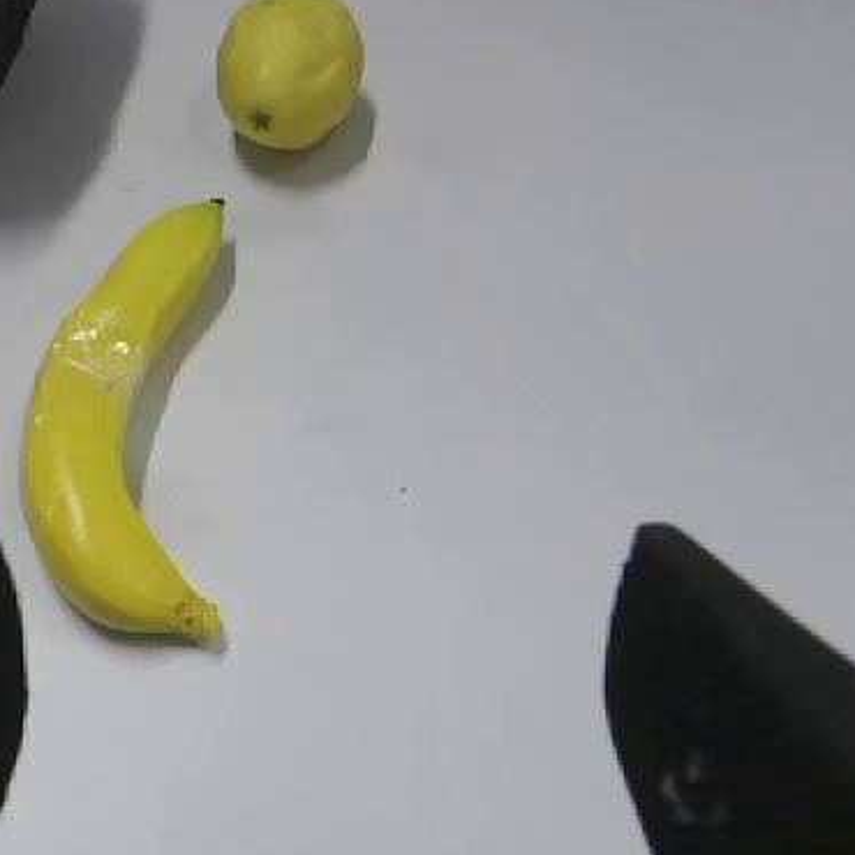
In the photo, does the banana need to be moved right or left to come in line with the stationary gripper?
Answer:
right
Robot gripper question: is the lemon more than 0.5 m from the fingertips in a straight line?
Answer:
no
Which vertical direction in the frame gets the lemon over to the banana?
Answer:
down
